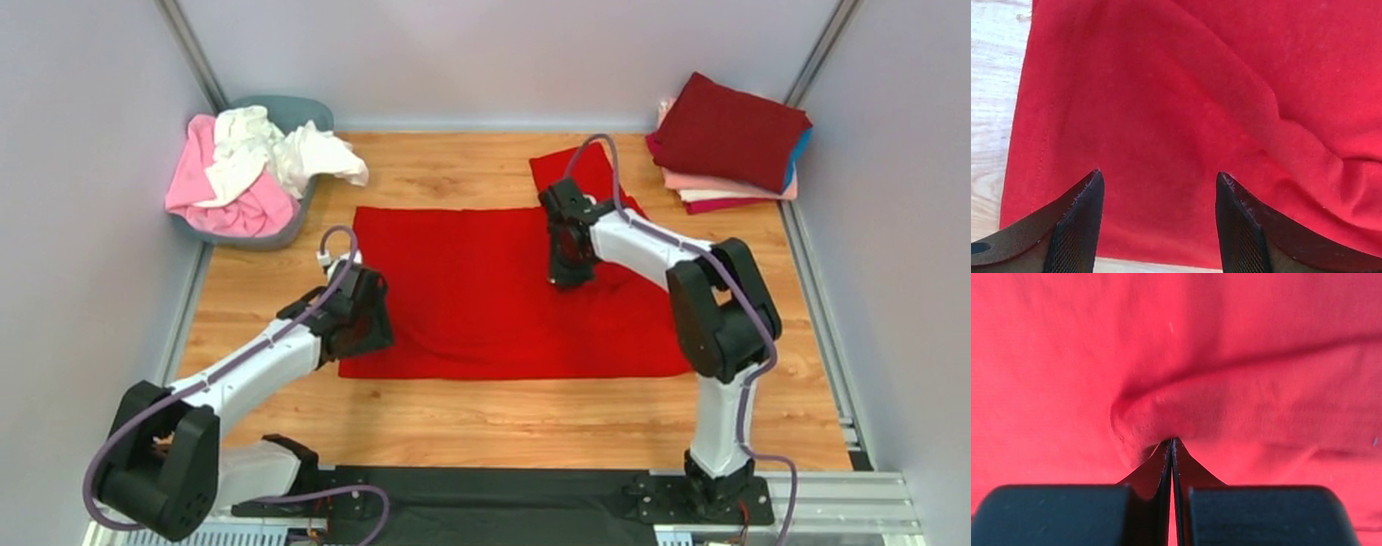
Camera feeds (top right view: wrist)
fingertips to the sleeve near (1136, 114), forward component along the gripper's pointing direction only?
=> 2.8 cm.
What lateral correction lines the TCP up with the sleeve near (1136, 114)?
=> 1.0 cm to the left.
